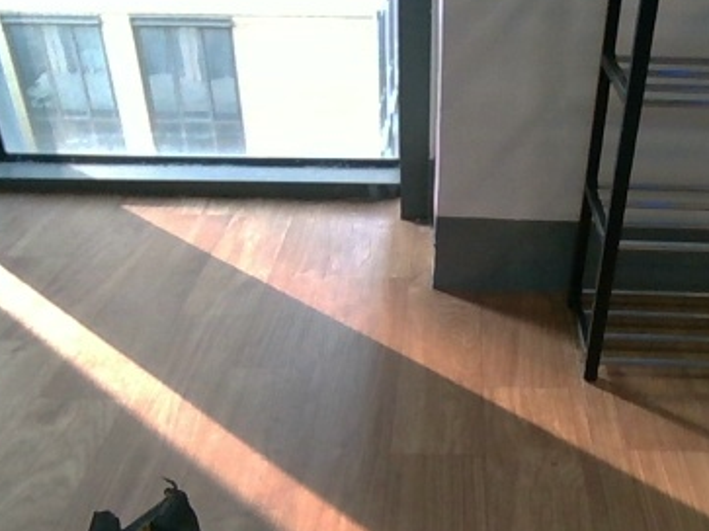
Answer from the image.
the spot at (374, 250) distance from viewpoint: 131.8 cm
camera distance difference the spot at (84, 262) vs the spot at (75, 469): 48.1 cm
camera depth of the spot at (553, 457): 81.4 cm
